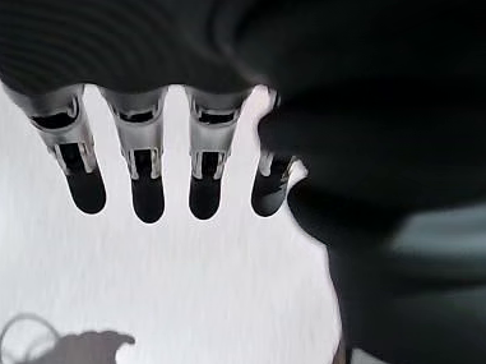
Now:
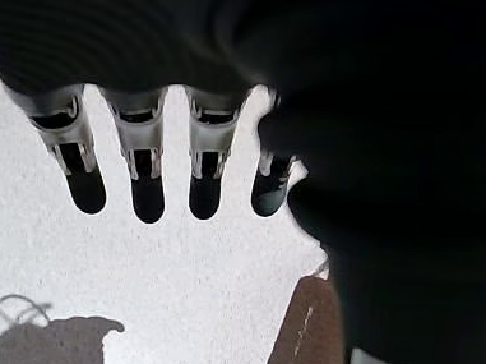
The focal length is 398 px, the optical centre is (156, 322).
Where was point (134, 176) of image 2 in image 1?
on the gripper
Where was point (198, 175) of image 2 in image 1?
on the gripper
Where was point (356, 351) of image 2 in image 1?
on the gripper
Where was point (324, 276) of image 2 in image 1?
hidden
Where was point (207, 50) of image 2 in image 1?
on the gripper
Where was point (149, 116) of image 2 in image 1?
on the gripper
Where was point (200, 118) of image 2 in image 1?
on the gripper
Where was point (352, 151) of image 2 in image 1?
on the gripper
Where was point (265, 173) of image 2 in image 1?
on the gripper
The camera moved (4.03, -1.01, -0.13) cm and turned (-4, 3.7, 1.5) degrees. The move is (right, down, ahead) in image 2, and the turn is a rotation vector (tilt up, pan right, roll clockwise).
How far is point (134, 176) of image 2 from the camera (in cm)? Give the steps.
Same point in image 1: it moves with the camera, so can't triangulate
Estimated depth: about 17.4 cm
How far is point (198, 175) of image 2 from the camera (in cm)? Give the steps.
Same point in image 1: it moves with the camera, so can't triangulate
Estimated depth: about 18.4 cm
